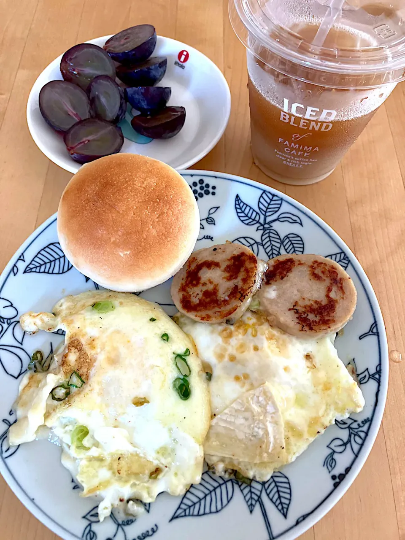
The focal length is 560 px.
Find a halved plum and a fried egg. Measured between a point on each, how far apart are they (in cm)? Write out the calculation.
Halved plum: pixel (93, 140), depth: about 41.2 cm
Fried egg: pixel (117, 399), depth: about 33.1 cm
Gap in the image plane: about 17.6 cm
Depth gap = 41.2 - 33.1 = 8.1 cm
Total distance = sqrt(gap in the image plane^2 + depth gap^2) = sqrt(17.6^2 + 8.1^2) = 19.4 cm
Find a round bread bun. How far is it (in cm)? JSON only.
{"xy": [127, 221], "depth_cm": 33.7}
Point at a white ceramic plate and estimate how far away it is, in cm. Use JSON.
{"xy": [185, 92], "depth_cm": 48.6}
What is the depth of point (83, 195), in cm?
34.3
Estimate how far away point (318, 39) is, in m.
0.33
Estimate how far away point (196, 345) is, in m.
0.36
